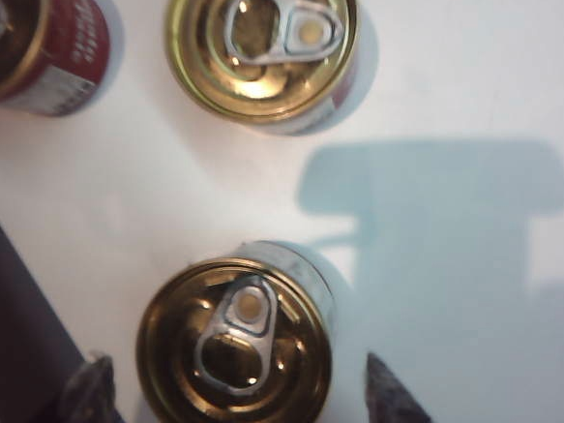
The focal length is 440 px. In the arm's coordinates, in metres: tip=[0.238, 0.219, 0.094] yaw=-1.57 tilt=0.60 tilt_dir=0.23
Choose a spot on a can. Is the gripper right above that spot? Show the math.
Can: at (235, 343)
Going straight down, the gripper lands at: (264, 329)
Gap right in the image ≈ -0.008 m
Gap up in the image ≈ -0.005 m
Image right, in the arm's axes = (cos(yaw), sin(yaw)) = (cos(-1.57), sin(-1.57)) = (0.001, -1.000)
Image up, in the arm's axes = (-sin(yaw), cos(yaw)) = (1.000, 0.001)
Move = gap right × image right + gap up × image up = -0.008 × (0.001, -1.000) + (-0.005) × (1.000, 0.001) = (-0.005, 0.008) m
Goal = tip + move = (0.238, 0.219) + (-0.005, 0.008) = (0.233, 0.227) m
Length of the move = √((-0.005)² + 0.008²) = 0.009 m
Lined up (within 0.02 m)? 0.009 < 0.02, so yes
